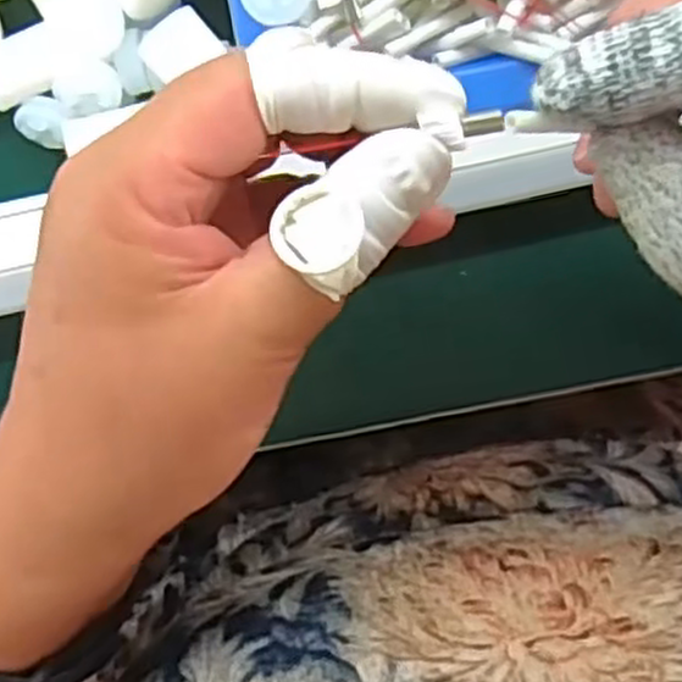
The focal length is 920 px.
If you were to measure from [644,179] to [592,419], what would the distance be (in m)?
0.182

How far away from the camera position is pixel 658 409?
37.5 cm

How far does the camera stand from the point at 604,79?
18.3 cm

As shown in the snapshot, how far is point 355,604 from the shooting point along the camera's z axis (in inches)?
9.82

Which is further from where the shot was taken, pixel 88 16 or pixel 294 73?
pixel 88 16

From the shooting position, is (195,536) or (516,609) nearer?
(516,609)

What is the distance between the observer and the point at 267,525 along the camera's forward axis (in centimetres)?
33.9

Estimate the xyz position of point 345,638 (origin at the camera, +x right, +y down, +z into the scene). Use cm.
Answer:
(0.1, 7.3, 24.1)

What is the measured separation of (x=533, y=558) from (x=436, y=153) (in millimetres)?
119

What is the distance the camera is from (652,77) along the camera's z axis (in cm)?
17.9

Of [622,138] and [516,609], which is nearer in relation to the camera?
[622,138]

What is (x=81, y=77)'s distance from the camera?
27.2 centimetres

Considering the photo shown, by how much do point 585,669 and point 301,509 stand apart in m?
0.130

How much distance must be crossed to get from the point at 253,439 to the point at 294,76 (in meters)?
0.080

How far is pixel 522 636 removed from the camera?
0.238 m

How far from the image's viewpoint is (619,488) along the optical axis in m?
0.323

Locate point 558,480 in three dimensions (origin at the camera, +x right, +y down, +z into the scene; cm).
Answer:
(7.3, 4.6, 32.6)

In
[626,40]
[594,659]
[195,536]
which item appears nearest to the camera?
[626,40]

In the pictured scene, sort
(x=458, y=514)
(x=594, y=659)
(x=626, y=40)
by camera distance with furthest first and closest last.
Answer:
1. (x=458, y=514)
2. (x=594, y=659)
3. (x=626, y=40)

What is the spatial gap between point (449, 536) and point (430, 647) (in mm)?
42

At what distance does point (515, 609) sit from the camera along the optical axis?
245 millimetres

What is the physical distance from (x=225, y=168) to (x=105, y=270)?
0.033 metres

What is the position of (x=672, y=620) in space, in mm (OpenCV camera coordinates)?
(79, 66, 239)
